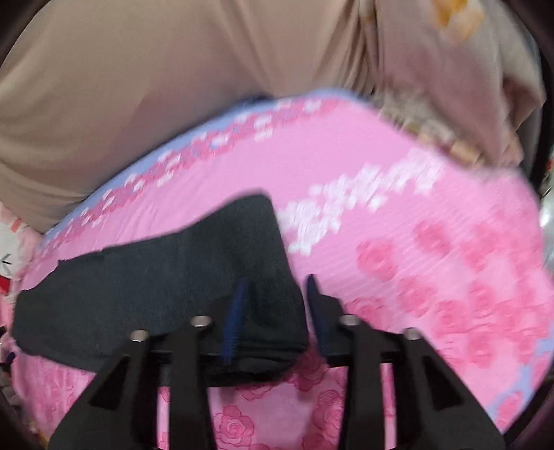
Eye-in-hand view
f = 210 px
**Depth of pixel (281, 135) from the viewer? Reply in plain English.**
The distance between the lens and pixel (281, 135) is 33.4 centimetres.

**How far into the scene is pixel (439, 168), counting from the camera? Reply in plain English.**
In camera coordinates, pixel (439, 168) has a depth of 20.0 centimetres.

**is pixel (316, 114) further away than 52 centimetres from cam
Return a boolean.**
false

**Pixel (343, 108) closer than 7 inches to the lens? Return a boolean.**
false

